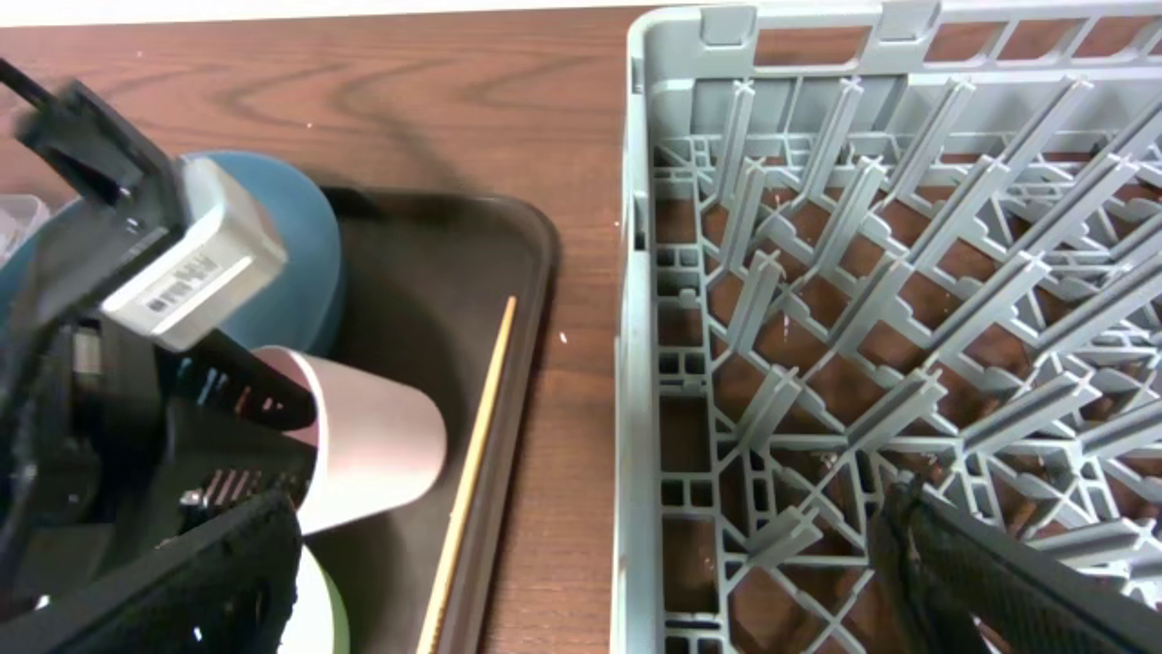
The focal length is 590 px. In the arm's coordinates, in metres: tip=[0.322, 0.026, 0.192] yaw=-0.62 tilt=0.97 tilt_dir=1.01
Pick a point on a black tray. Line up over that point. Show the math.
Black tray: pixel (445, 253)
Going straight down, the gripper lands at: (613, 626)
Offset right in the image ≈ -0.099 m
Offset up in the image ≈ 0.209 m
Image right, in the arm's axes = (cos(yaw), sin(yaw)) = (cos(-0.62), sin(-0.62)) = (0.814, -0.581)
Image up, in the arm's axes = (-sin(yaw), cos(yaw)) = (0.581, 0.814)
Move = offset right × image right + offset up × image up = -0.099 × (0.814, -0.581) + 0.209 × (0.581, 0.814) = (0.041, 0.228) m
New position = tip + move = (0.322, 0.026) + (0.041, 0.228) = (0.363, 0.254) m
Distance to move = √(0.041² + 0.228²) = 0.232 m
Lined up to begin with (within 0.02 m)? 0.232 ≥ 0.02, so no
